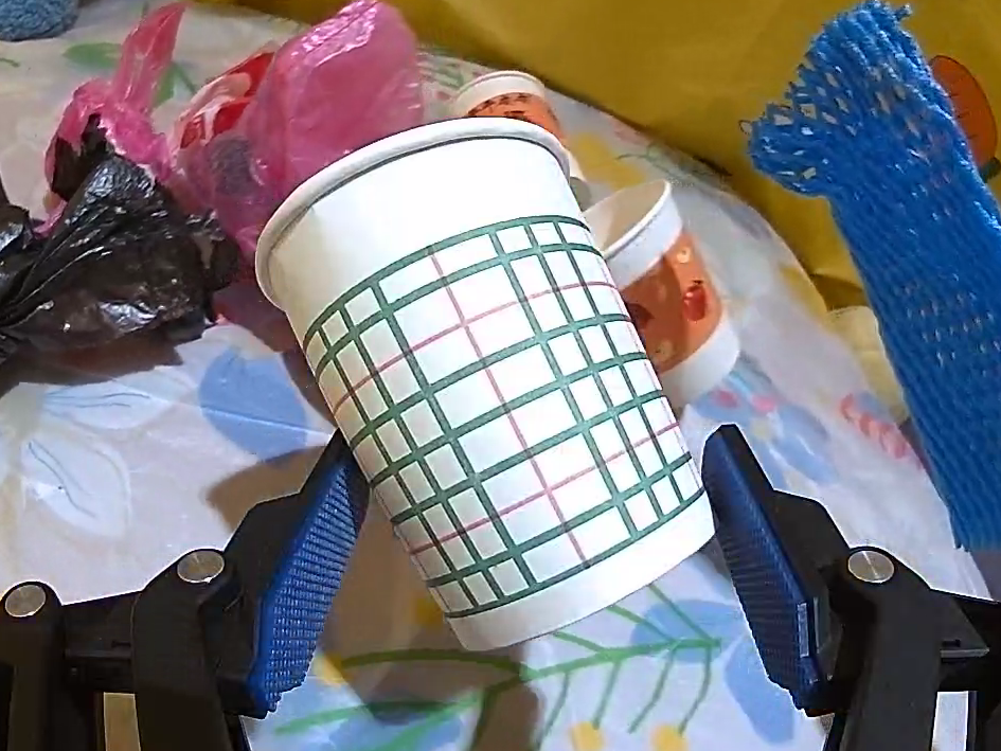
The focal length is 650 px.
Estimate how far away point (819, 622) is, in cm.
6.7
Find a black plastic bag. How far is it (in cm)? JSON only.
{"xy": [111, 279], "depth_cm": 15.8}
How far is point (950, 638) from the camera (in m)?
0.063
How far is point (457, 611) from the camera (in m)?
0.095
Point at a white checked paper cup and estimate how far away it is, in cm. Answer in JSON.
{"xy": [441, 283], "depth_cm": 9.2}
